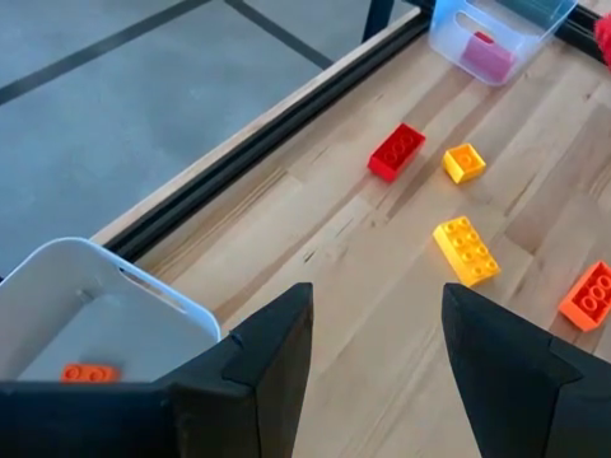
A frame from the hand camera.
Can you tell me if the yellow-orange block located at (475,266) is narrow enough for a gripper that opens to 66 millimeters?
Yes

If the yellow-orange block located at (475,266) were picked up and set down at the orange brick located at (79,373), which way would it have moved across the image: left or right?
left

Tell me which way the orange block located at (588,303) should move sideways to be centred in the frame.
left

To drag the orange brick located at (79,373) across to the orange block located at (588,303), does it go up or down in the image?
up

For a robot that picked up the orange brick located at (79,373), which way would it carry it to reach the red block located at (392,154), left or right in the frame?
right

camera-relative depth of the red block located at (392,154) versus the orange brick located at (79,373): closer or farther?
farther

To get the red block located at (392,154) to the orange block located at (588,303), which way does it have to go in the frame: down or up?
down

As seen in the frame, should the orange brick located at (79,373) be carried up or down to reach the yellow-orange block located at (475,266)?
up

